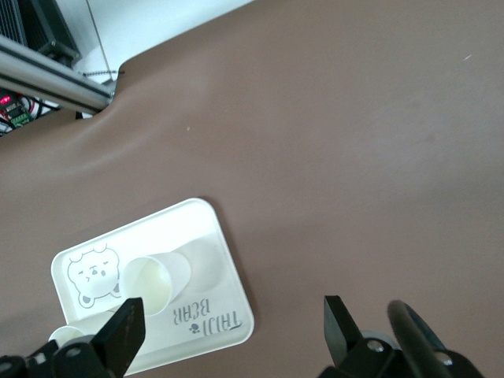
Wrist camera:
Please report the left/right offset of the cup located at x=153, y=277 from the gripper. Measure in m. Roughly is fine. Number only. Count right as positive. -0.14
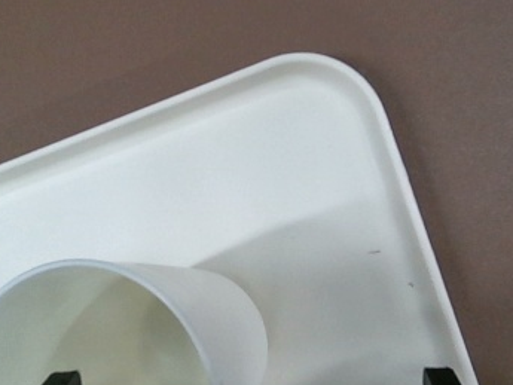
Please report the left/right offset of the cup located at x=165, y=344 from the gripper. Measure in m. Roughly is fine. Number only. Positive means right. -0.04
